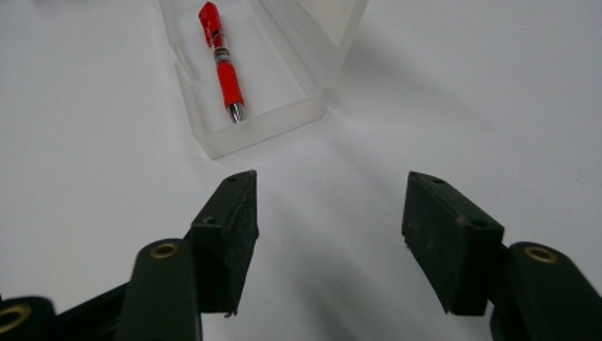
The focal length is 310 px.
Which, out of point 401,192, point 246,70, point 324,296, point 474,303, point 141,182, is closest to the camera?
point 474,303

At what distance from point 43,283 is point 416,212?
16.6 cm

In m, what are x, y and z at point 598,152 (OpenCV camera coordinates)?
(0.142, -0.008, 0.146)

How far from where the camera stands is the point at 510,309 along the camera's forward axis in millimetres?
62

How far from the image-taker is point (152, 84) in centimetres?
21.5

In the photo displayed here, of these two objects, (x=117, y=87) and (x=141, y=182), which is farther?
(x=117, y=87)

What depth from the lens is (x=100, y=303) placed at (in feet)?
0.202

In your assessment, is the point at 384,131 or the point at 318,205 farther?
the point at 384,131

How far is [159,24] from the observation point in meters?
0.261

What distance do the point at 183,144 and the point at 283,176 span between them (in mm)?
66

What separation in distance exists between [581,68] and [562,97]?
0.028m

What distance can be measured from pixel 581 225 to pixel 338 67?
12.8cm

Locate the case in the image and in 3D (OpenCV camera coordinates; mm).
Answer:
[249, 78], at (-34, -61, 206)

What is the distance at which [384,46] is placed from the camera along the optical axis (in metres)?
0.209

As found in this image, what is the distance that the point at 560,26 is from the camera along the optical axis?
200 millimetres

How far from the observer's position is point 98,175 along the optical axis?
0.572ft

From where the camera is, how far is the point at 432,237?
8.3cm

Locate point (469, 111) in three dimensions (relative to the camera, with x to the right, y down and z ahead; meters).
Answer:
(0.093, -0.032, 0.169)
